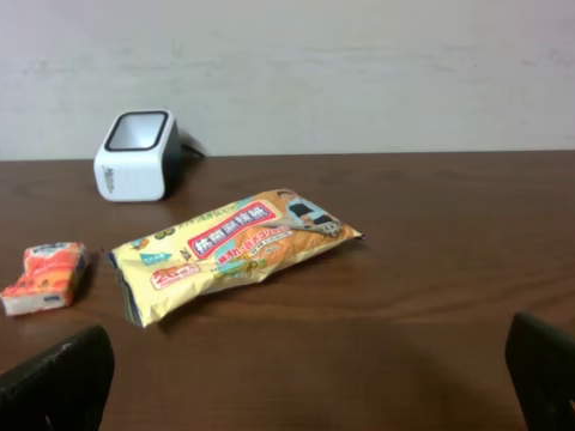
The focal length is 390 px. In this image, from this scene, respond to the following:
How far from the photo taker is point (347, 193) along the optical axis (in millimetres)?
494

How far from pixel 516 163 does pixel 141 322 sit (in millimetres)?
523

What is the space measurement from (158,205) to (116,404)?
278 mm

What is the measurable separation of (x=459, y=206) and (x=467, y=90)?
7.64 inches

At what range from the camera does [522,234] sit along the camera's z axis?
1.303 feet

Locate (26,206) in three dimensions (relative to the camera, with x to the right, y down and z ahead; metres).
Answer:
(-0.342, -0.012, 0.520)

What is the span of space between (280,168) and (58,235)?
0.29 m

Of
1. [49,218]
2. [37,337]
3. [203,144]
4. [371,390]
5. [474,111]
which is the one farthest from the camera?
[203,144]

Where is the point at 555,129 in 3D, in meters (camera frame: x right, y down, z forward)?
(0.397, -0.127, 0.556)

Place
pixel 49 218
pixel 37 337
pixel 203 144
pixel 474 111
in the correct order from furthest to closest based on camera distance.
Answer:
pixel 203 144 > pixel 474 111 > pixel 49 218 > pixel 37 337

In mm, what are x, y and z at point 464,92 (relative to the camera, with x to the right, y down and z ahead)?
(251, -174, 539)

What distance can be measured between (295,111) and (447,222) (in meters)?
0.27

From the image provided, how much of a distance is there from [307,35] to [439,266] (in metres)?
0.35

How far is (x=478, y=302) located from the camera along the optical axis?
1.051ft

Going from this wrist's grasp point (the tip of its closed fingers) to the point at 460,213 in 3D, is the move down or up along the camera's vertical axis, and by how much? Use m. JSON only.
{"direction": "up", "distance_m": 0.036}

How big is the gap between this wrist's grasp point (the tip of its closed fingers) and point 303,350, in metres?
0.21

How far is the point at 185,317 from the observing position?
1.082 ft

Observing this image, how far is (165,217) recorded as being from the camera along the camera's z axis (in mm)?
472

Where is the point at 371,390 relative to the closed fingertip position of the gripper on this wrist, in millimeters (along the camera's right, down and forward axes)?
(54, 84, 164)

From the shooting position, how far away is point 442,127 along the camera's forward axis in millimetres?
568

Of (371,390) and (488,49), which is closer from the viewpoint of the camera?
(371,390)

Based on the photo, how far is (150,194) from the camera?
49.7cm

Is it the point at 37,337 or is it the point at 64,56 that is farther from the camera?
the point at 64,56

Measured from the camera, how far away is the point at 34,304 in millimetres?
337

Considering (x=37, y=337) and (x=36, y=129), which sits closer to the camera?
(x=37, y=337)

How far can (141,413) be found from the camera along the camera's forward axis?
0.848 feet

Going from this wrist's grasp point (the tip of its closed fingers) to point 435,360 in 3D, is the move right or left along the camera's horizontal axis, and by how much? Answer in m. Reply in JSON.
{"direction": "right", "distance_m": 0.103}
